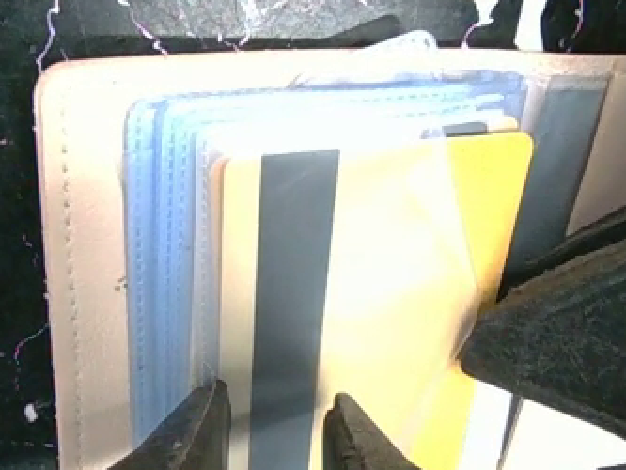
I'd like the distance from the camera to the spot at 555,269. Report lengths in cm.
About 15 centimeters
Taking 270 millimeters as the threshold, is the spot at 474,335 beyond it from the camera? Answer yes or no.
No
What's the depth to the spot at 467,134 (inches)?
About 6 inches
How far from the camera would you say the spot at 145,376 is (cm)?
About 15 centimeters
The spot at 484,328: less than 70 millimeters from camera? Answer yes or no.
No
